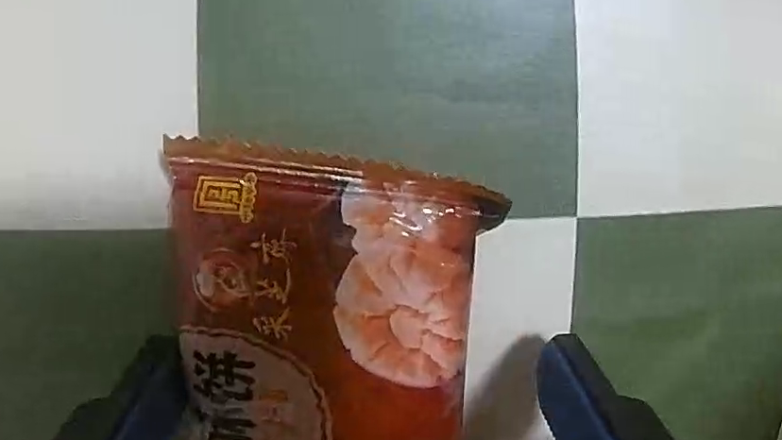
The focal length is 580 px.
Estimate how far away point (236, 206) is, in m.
0.090
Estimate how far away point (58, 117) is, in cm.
9.5
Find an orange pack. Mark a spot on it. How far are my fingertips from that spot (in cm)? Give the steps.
Where the fingertips would meet: at (361, 333), depth: about 13.1 cm
Orange pack: at (323, 275), depth: about 9.2 cm
Ahead = object depth - fingertip depth = 9.2 - 13.1 = -3.9 cm
Right of the fingertips: about -0.6 cm
Down from the fingertips: about -2.0 cm
Straight-line distance = sqrt(ahead^2 + right^2 + down^2) = sqrt((-3.9)^2 + (-0.6)^2 + (-2.0)^2) = 4.4 cm
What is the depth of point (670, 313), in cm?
10.6
